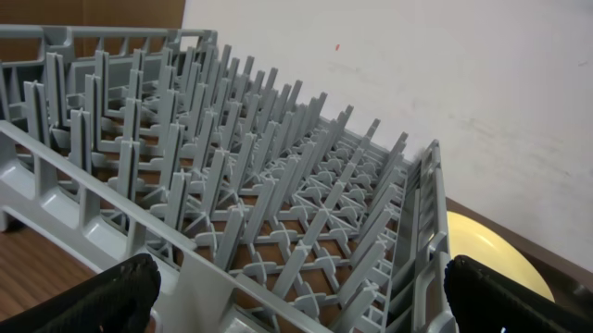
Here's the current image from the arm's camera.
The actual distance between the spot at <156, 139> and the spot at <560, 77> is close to 611 mm.
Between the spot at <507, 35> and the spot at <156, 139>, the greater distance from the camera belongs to the spot at <507, 35>.
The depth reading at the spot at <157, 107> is 445 mm.
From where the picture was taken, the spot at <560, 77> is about 466 mm away.
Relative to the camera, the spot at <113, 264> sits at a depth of 203 mm.
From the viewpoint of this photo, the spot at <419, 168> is 514 mm away.
